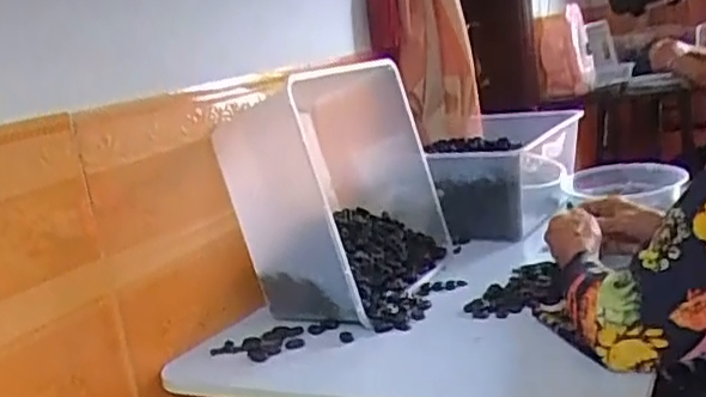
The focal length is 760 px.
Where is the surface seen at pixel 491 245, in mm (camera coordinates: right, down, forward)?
(204, 70, 1116)

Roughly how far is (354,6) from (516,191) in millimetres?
369

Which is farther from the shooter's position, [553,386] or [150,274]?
[150,274]

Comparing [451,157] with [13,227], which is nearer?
[13,227]

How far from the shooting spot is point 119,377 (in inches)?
30.52

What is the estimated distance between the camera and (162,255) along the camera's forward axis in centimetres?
91.4

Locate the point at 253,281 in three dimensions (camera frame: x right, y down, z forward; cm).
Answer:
(-12.5, 10.4, 95.0)

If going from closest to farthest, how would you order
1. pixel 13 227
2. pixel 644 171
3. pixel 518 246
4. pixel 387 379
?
1. pixel 13 227
2. pixel 387 379
3. pixel 518 246
4. pixel 644 171

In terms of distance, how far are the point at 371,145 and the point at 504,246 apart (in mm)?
262

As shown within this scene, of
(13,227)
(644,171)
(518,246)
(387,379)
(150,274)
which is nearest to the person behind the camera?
(13,227)

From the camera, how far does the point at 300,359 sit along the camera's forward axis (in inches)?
31.18

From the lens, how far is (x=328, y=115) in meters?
1.017

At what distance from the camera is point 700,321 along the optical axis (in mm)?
633

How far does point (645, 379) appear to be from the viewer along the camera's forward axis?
0.659 meters

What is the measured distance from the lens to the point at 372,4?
1039 mm

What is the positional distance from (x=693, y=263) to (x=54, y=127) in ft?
1.888

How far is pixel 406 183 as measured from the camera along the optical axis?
1.093 meters

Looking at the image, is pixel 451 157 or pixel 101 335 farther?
pixel 451 157

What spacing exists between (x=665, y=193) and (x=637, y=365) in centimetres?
58.9

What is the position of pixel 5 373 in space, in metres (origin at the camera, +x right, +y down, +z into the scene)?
(-0.309, 0.156, 0.673)

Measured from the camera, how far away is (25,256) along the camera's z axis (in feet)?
2.221

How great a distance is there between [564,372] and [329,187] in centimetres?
50.8

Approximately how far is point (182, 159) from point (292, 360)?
0.265 metres
